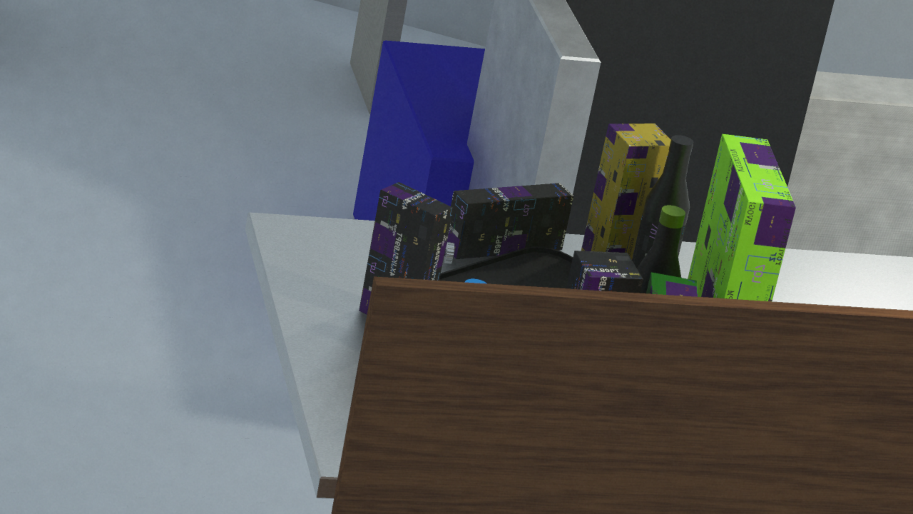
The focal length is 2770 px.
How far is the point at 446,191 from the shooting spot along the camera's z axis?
5.156m

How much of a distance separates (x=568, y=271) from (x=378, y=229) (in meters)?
0.364

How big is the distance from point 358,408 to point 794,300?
1.009 m

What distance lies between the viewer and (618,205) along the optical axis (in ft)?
12.250

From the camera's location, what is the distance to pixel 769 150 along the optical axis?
3.524 metres

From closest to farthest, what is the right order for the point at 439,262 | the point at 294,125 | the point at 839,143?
the point at 439,262 → the point at 839,143 → the point at 294,125

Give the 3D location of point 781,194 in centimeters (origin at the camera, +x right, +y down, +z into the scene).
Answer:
(40.0, -7.7, 340.8)

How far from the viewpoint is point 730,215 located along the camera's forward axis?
3.451 m

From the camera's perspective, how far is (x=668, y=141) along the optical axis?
12.232 ft

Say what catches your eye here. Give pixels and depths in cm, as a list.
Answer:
- box (624, 185): 372.2 cm

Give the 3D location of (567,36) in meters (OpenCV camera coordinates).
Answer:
(0.189, -0.376, 4.711)

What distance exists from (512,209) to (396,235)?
300 mm

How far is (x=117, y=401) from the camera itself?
493.4 centimetres

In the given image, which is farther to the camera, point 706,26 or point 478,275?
point 706,26

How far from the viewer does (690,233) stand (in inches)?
206.88

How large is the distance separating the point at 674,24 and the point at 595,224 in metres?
1.317

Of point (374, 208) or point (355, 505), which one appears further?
point (374, 208)

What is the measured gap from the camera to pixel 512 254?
378.0 cm
